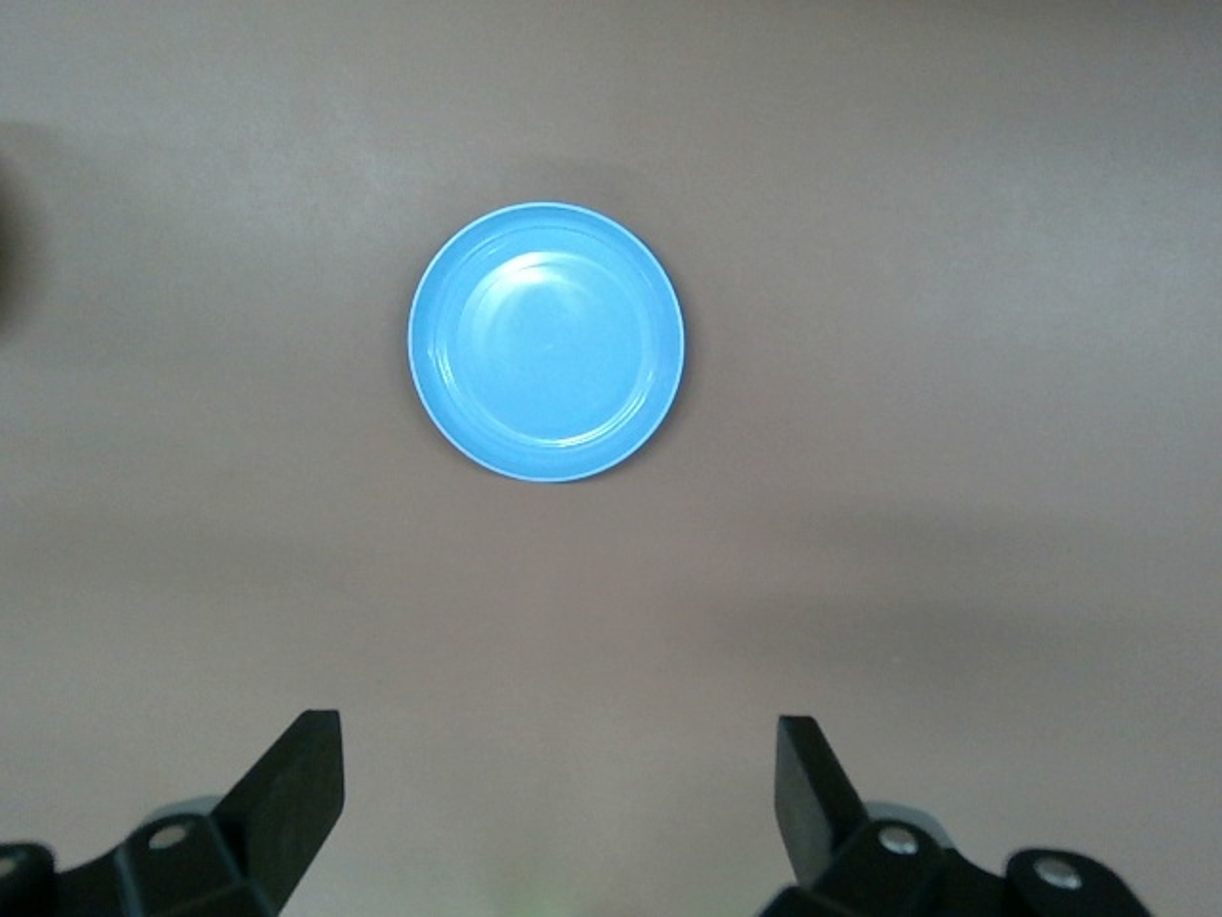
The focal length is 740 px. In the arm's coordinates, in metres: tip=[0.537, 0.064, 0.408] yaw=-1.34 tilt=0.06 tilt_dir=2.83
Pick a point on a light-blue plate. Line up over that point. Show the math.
Light-blue plate: at (545, 325)
Going straight down, the gripper lands at: (612, 453)
Error right in the image ~ -0.049 m
Error up in the image ~ 0.094 m
Image right, in the arm's axes = (cos(yaw), sin(yaw)) = (cos(-1.34), sin(-1.34)) = (0.229, -0.973)
Image up, in the arm's axes = (-sin(yaw), cos(yaw)) = (0.973, 0.229)
Move = error right * image right + error up * image up = -0.049 * (0.229, -0.973) + 0.094 * (0.973, 0.229) = (0.080, 0.069) m
Target = tip + move = (0.537, 0.064) + (0.080, 0.069) = (0.617, 0.133) m
Length of the move = sqrt(0.080**2 + 0.069**2) = 0.106 m
Already lined up (within 0.02 m)? 0.106 >= 0.02, so no
